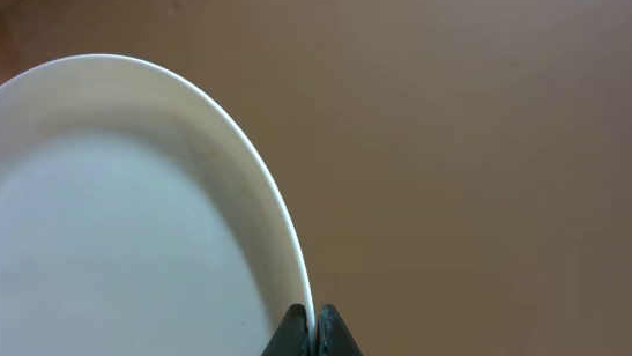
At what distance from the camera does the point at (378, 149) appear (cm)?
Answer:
roughly 40.6 centimeters
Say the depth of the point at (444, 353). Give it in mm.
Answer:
roughly 368 millimeters
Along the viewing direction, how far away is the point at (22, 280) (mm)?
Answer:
roughly 140 millimeters
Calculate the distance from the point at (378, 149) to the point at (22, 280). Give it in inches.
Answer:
roughly 12.9 inches
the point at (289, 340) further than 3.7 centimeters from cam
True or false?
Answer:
true
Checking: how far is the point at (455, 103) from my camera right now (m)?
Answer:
roughly 0.393 meters
